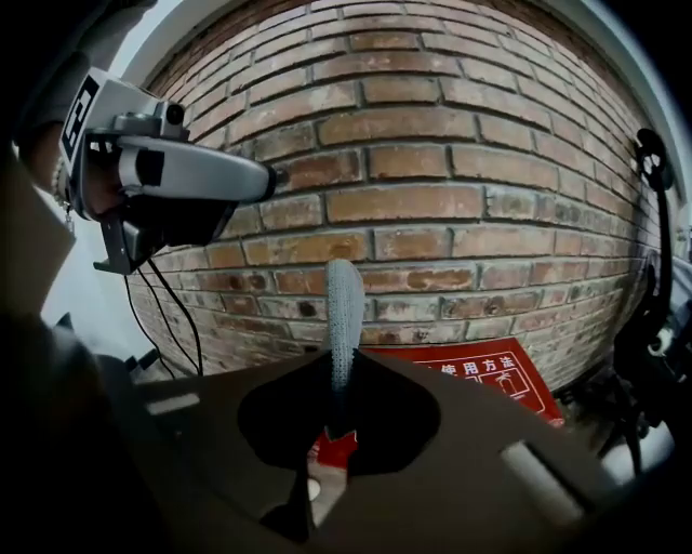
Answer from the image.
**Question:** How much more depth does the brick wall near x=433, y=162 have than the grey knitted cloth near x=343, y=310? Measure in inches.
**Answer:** 3.8

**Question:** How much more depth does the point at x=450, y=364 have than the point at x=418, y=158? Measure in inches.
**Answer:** 1.3

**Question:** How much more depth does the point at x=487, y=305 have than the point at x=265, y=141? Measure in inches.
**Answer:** 1.4

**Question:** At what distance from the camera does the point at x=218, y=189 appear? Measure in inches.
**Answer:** 2.8

